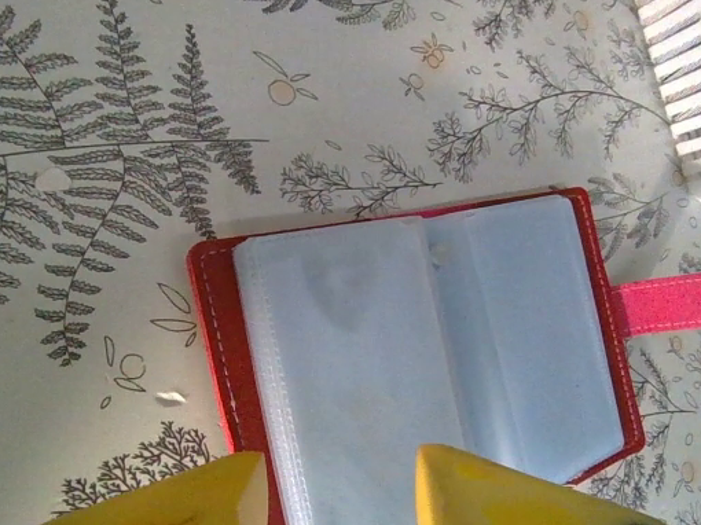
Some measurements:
Prompt: Guess how far point (191,59) is from the lens.
Response: 0.145 m.

Prompt: nearer the camera? point (588,292) or point (309,15)
Response: Closer: point (309,15)

Prompt: Does point (498,322) or point (652,444) sit farther from the camera?
Response: Point (652,444) is more distant.

Prompt: Tell me the distance from the viewpoint to point (501,375).
Response: 0.171 m, roughly.

Prompt: Would you say point (490,249) lies more than 0.07 m from where the camera is?
Response: Yep.

Prompt: Please determine how far apart point (652,444) and point (490,249) are.
Response: Somewhere around 0.119 m.

